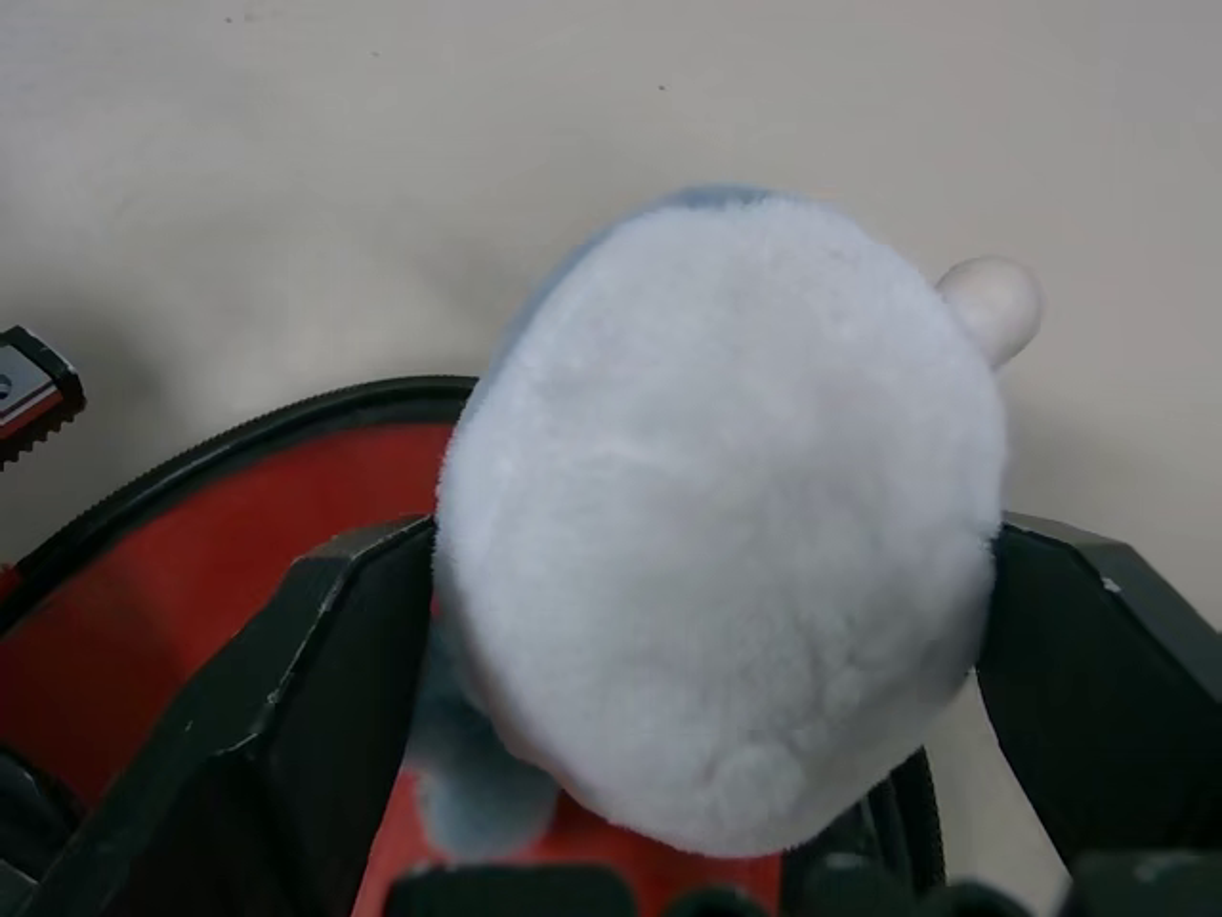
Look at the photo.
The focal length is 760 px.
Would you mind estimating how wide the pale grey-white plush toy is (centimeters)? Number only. 6.3
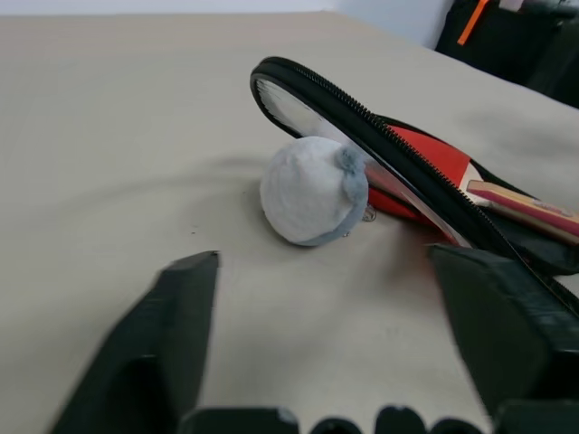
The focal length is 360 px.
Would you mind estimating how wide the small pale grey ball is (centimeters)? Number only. 6.5
